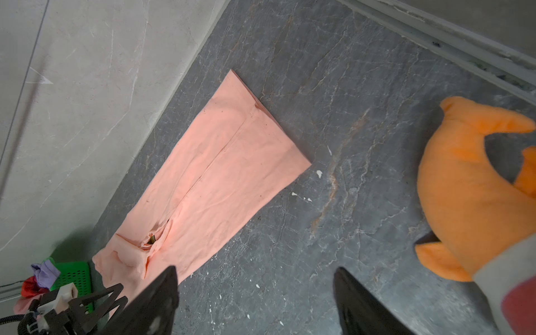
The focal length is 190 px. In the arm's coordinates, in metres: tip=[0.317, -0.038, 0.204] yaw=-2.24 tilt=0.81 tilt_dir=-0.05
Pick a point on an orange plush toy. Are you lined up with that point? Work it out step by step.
Orange plush toy: pixel (479, 211)
Spot straight below the gripper: (328, 227)
Gap right in the image ≈ 0.128 m
Gap up in the image ≈ 0.026 m
Image right, in the arm's axes = (cos(yaw), sin(yaw)) = (cos(-2.24), sin(-2.24)) = (-0.620, -0.784)
Image up, in the arm's axes = (-sin(yaw), cos(yaw)) = (0.784, -0.620)
Move = gap right · image right + gap up · image up = 0.128 · (-0.620, -0.784) + 0.026 · (0.784, -0.620) = (-0.059, -0.116) m
Target = tip + move = (0.317, -0.038) + (-0.059, -0.116) = (0.258, -0.154) m
Distance to move = √((-0.059)² + (-0.116)²) = 0.130 m
Lined up (within 0.02 m)? 0.130 ≥ 0.02, so no
